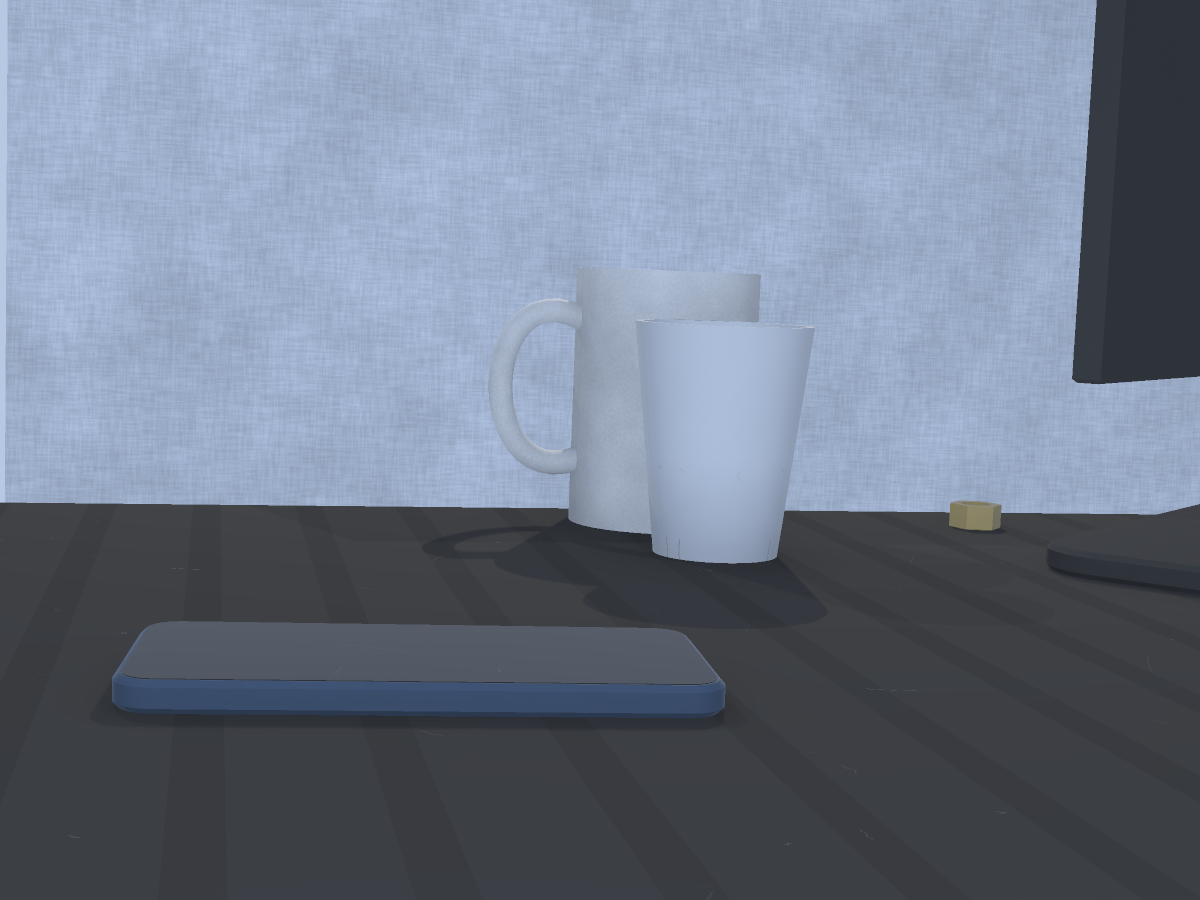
is the surface at (8, 562) behind the phone at (415, 671) depth-wise
Yep.

is the nut at (975, 515) behind the cup at (720, 433) depth-wise
Yep.

is the surface at (1104, 50) behind the surface at (605, 773) depth-wise
Yep.

is the surface at (652, 82) behind the surface at (1110, 122) depth-wise
Yep.

is the surface at (694, 507) behind the surface at (796, 106) depth-wise
Nope.

